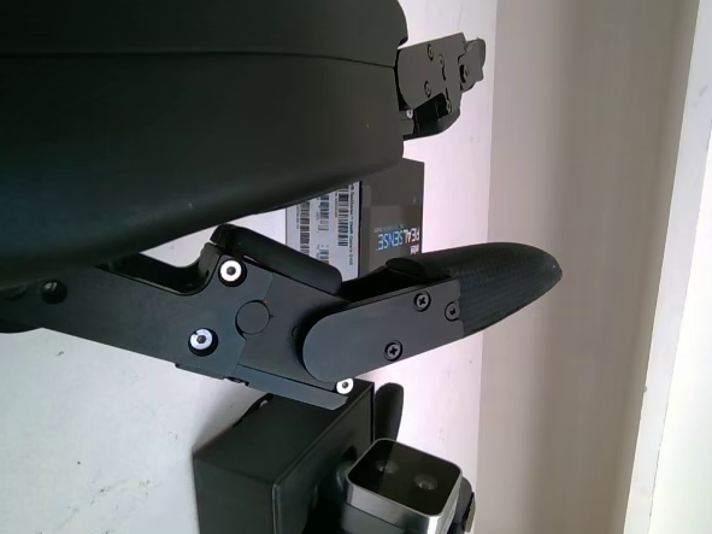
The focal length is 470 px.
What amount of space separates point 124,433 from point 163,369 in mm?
15

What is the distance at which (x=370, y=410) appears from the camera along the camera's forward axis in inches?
5.84

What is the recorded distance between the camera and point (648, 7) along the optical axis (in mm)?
275

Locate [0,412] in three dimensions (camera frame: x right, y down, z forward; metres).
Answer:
(-0.062, 0.025, 0.082)

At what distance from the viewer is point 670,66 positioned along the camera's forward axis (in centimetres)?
27.4

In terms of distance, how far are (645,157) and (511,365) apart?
0.562 feet

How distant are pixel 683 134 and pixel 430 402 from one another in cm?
21.6

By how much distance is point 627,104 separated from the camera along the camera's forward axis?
290 millimetres

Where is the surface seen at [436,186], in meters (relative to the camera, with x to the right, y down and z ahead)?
(0.043, -0.043, 0.250)

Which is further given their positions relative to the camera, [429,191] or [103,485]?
[429,191]

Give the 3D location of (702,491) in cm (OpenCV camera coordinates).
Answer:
(25.9, 16.7, 34.9)

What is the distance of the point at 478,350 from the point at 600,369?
8.4 centimetres

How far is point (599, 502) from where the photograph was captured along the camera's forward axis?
351 millimetres

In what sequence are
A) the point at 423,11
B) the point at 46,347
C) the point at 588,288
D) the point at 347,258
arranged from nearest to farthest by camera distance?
1. the point at 46,347
2. the point at 347,258
3. the point at 423,11
4. the point at 588,288

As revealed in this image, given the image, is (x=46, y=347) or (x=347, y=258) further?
(x=347, y=258)

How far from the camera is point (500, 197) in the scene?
0.34 meters

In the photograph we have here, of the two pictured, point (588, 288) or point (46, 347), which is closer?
point (46, 347)

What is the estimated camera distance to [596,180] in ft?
1.01

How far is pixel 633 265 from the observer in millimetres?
304

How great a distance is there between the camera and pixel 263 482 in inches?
4.38

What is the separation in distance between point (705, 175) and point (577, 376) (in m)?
0.15

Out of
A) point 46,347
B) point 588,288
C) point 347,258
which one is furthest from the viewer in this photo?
point 588,288
